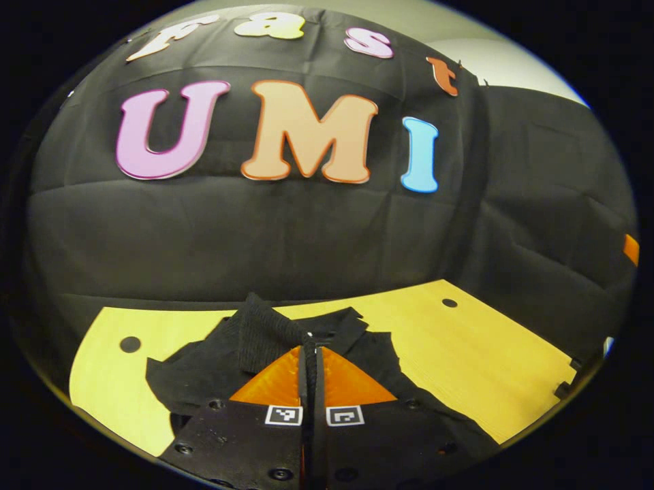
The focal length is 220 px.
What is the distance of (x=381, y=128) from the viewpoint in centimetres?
51.8

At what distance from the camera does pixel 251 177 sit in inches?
17.45

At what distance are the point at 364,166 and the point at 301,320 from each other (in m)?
0.459

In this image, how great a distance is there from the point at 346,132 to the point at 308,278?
45.8cm

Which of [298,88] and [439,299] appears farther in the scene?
[439,299]

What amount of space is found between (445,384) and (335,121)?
67.4 cm

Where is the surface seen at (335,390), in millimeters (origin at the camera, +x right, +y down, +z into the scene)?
(5, 80, 83)

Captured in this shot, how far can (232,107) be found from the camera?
36.4 cm

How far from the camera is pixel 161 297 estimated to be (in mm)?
434

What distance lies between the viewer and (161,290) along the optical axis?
43.0cm

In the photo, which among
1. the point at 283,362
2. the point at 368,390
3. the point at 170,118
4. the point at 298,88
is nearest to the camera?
the point at 368,390

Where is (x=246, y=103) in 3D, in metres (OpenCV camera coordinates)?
(-0.178, -0.375, 0.371)

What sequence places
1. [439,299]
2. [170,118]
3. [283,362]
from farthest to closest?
1. [439,299]
2. [170,118]
3. [283,362]

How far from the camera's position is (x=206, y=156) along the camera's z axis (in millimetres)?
387

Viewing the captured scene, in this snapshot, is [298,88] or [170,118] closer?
[170,118]

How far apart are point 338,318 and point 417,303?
22.3 centimetres

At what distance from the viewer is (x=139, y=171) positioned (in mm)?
328

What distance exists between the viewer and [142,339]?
0.252 m

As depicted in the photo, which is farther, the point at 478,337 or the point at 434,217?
the point at 434,217

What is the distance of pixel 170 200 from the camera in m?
0.385

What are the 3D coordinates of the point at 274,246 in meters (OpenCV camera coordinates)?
(-0.130, 0.003, 0.526)

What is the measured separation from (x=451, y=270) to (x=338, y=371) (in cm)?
83.5

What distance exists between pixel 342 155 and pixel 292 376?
0.531 metres
